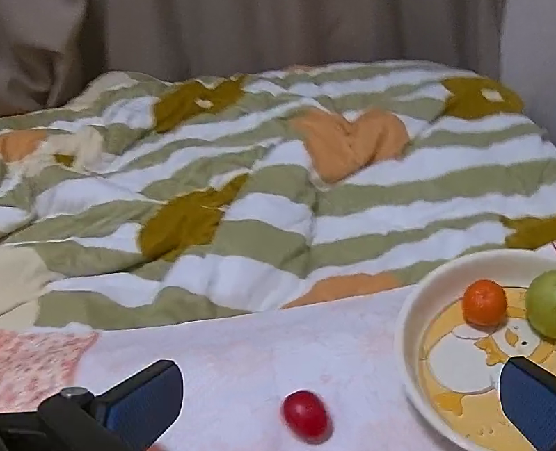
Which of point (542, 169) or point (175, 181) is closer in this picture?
point (542, 169)

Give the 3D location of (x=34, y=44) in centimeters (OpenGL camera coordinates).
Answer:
(-63.4, 46.3, -117.5)

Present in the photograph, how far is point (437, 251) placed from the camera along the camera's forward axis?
670mm

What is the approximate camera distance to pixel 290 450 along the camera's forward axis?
328 millimetres

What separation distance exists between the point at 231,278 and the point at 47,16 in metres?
0.917

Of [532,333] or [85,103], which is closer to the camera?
[532,333]

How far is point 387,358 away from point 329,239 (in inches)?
16.93

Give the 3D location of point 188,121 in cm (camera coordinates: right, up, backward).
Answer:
(-20.4, 23.1, -114.2)

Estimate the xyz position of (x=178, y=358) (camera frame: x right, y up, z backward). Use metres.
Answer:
(-0.082, -0.106, -0.406)

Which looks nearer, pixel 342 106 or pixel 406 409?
pixel 406 409

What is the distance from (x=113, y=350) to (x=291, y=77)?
3.202ft

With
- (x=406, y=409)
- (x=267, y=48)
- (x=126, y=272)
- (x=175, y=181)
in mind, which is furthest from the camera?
(x=267, y=48)

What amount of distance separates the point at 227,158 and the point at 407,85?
47.3 centimetres

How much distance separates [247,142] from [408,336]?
2.339 feet

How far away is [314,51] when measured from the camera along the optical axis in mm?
1433

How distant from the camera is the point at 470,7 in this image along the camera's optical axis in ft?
4.344

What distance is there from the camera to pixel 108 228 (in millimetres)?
843

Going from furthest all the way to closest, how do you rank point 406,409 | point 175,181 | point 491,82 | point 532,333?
point 491,82
point 175,181
point 532,333
point 406,409

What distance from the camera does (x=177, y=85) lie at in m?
1.296

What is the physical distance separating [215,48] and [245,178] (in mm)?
676

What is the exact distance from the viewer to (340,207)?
862 millimetres

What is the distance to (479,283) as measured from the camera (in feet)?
1.240

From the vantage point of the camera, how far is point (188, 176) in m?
0.949
